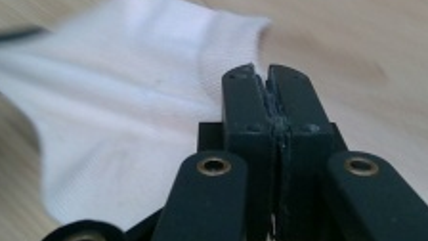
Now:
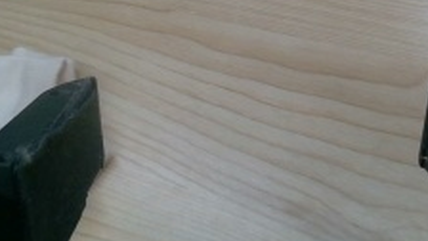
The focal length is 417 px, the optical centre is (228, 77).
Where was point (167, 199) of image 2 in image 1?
out of view
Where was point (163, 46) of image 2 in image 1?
out of view
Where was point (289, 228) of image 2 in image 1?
out of view
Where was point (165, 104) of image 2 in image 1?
out of view
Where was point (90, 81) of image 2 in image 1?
on the gripper
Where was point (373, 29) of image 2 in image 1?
out of view
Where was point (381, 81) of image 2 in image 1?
out of view
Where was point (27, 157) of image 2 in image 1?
on the gripper
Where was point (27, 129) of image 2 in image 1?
on the gripper
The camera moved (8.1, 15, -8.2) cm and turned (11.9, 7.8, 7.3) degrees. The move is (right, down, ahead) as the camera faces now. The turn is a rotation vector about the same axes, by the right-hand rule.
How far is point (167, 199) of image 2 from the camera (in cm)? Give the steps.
Same point in image 1: out of view, so can't triangulate
Depth by eye: about 15.3 cm
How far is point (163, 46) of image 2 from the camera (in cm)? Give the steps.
Same point in image 1: out of view, so can't triangulate
Depth by eye: about 20.7 cm
